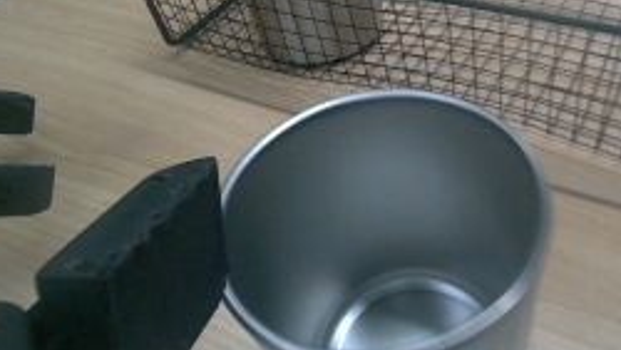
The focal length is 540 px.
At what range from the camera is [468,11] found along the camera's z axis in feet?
1.183

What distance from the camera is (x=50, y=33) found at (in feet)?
1.548

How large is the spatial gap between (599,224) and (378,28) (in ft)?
0.644

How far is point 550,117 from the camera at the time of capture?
0.276 metres

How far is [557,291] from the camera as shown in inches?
8.36

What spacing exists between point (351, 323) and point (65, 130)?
0.258 metres

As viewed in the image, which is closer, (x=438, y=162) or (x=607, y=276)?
(x=438, y=162)

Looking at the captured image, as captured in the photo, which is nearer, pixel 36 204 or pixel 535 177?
pixel 535 177

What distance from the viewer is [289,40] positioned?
34.0 centimetres

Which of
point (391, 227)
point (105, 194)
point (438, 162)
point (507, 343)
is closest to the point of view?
point (507, 343)

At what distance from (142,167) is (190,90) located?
6.9 centimetres

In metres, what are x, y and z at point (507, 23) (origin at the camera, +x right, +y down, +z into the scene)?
(0.130, -0.100, 0.338)

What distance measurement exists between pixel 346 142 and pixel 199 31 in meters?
0.279

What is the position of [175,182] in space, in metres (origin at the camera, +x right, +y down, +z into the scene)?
(-0.020, 0.001, 0.084)

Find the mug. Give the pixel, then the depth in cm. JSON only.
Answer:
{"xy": [391, 229], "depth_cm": 19.4}

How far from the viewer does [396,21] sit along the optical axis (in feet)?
1.213

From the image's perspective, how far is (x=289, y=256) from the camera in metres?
0.180

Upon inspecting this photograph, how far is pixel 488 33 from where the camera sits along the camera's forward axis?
33.8cm
